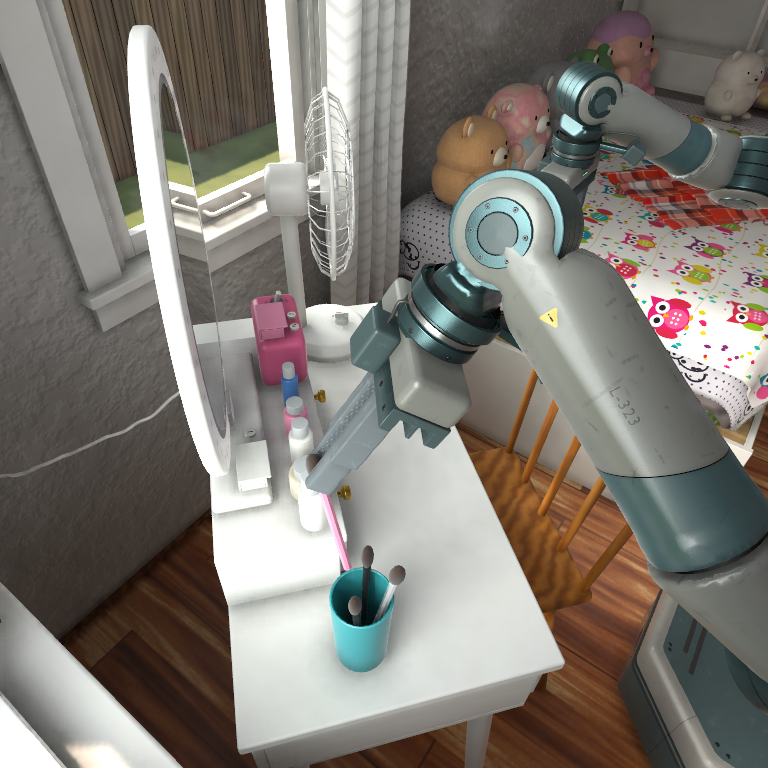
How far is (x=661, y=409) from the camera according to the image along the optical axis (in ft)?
1.095

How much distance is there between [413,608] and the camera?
77.3 centimetres

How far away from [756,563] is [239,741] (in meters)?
0.575

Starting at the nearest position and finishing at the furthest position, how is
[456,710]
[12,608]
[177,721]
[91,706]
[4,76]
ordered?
[91,706]
[12,608]
[456,710]
[4,76]
[177,721]

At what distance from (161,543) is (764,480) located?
6.246ft

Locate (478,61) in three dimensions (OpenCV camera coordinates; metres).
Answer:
(0.317, -1.082, 1.974)

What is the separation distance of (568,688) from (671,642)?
0.305m

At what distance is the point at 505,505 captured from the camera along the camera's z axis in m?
1.283

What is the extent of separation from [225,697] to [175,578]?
36.2 cm

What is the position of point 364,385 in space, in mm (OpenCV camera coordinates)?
(-15, 1, 464)

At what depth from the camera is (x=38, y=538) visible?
4.220 ft

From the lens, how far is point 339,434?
0.492 m

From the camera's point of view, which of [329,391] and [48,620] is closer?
[329,391]

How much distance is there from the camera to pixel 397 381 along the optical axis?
38.7 centimetres

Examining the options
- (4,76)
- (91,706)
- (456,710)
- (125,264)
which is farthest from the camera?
(125,264)

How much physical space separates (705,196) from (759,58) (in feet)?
3.152

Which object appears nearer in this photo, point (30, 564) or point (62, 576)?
point (30, 564)

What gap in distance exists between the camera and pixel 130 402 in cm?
134.0

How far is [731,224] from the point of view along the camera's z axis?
1.757 m

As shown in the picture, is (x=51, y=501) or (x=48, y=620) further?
(x=48, y=620)

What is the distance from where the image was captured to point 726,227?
174.2 cm

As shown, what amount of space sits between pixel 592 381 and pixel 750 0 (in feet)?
10.903

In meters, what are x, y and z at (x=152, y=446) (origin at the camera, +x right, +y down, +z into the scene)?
(-0.574, 0.155, 1.459)
